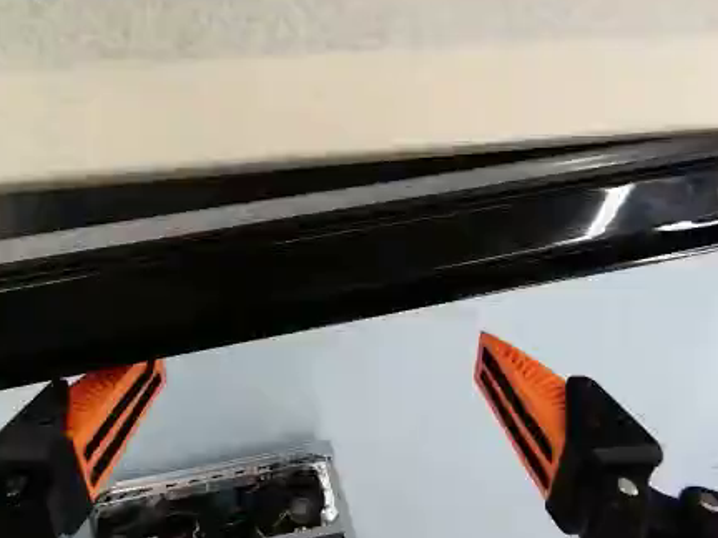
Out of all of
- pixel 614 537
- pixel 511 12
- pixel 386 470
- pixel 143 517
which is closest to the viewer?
pixel 614 537

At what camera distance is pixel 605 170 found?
141 millimetres

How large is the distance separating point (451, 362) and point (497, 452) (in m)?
0.280

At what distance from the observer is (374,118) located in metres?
0.117

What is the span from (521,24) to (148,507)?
1038mm

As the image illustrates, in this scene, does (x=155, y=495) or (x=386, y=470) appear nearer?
(x=155, y=495)

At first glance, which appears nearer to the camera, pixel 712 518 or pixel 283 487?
pixel 712 518

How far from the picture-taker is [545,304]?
3.510 ft

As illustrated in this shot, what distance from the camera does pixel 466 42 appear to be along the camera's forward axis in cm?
12.0

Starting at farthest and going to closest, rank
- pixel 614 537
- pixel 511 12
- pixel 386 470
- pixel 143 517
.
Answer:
1. pixel 386 470
2. pixel 143 517
3. pixel 511 12
4. pixel 614 537

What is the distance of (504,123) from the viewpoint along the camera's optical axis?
0.124 metres

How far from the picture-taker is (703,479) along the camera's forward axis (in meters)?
1.256

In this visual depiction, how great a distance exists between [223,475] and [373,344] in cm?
44.9

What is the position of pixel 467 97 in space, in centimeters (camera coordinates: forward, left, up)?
(12.1, -3.2, 5.1)

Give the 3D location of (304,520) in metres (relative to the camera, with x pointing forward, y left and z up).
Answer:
(0.828, 0.113, -0.522)

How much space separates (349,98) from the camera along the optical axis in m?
0.115

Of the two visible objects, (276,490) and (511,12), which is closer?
(511,12)

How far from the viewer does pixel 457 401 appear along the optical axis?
103.9 centimetres

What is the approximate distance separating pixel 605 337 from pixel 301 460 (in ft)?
2.770

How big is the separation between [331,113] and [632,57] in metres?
0.096

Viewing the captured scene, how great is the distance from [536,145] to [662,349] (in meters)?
1.312

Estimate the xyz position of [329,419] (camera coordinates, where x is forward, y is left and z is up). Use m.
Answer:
(0.964, 0.072, -0.361)

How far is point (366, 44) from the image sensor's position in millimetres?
115
